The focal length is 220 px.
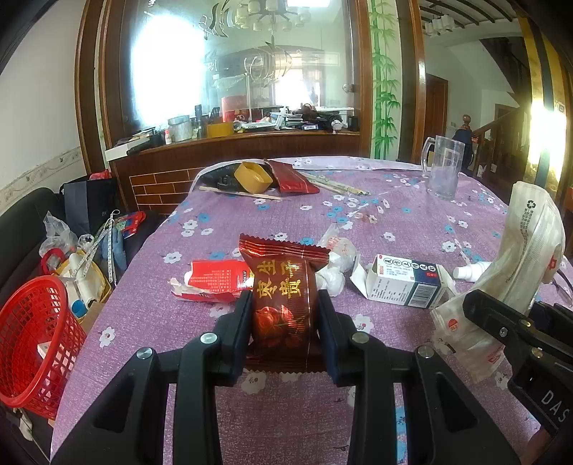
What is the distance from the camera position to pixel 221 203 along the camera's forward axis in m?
0.41

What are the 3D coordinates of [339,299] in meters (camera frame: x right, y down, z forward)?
(0.054, 0.059, 0.208)

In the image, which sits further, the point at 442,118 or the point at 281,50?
the point at 442,118

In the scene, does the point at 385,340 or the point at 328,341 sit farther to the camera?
the point at 385,340

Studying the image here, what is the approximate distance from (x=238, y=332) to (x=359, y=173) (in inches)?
22.71

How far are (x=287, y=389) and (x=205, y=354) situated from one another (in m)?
0.10

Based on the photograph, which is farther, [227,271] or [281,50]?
[281,50]

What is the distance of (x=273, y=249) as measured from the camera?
12.0cm

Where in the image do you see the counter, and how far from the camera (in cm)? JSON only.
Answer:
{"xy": [412, 222], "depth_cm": 33.5}

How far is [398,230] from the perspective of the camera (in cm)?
31.1

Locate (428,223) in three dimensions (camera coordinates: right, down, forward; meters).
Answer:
(0.254, -0.028, 0.331)

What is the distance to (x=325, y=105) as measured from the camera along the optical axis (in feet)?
2.75

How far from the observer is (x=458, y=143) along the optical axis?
0.36m

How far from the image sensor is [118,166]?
846mm

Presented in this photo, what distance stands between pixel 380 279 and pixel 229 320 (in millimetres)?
147

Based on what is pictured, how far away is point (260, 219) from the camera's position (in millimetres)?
352

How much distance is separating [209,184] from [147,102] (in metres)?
0.95

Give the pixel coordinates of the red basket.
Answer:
(32,340)

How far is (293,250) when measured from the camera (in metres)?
0.12

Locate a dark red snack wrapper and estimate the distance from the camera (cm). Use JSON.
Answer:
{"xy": [283, 286], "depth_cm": 10.3}
